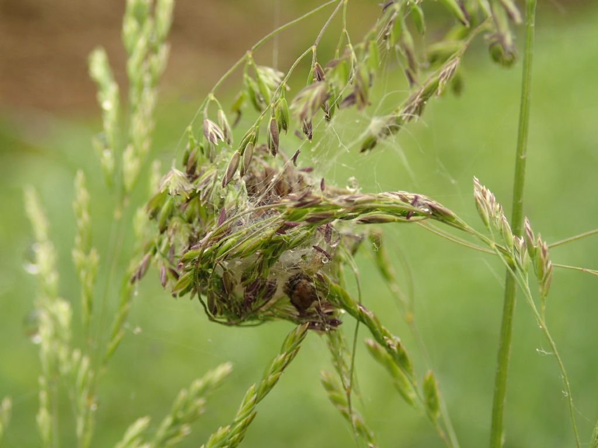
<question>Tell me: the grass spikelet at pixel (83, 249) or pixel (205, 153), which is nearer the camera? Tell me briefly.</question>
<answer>Closer: pixel (205, 153)</answer>
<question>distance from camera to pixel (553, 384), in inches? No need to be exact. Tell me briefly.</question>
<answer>Estimated at 6 in.</answer>
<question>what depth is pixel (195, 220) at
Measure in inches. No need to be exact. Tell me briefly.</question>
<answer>Roughly 4 in from the viewpoint.</answer>
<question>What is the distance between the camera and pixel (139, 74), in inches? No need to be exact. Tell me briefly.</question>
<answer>Around 5 in.</answer>
